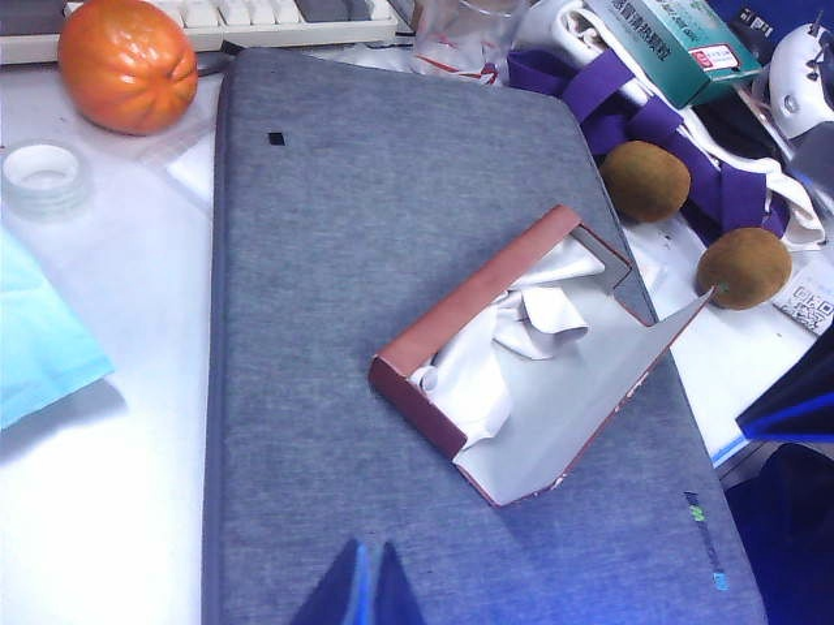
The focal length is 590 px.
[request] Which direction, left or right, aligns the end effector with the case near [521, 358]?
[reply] right
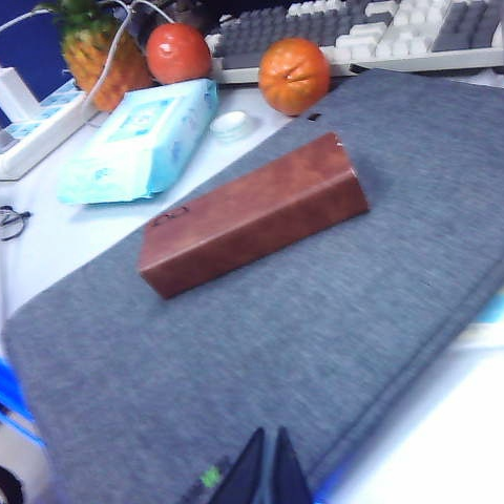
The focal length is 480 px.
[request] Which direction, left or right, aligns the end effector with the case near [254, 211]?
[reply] left
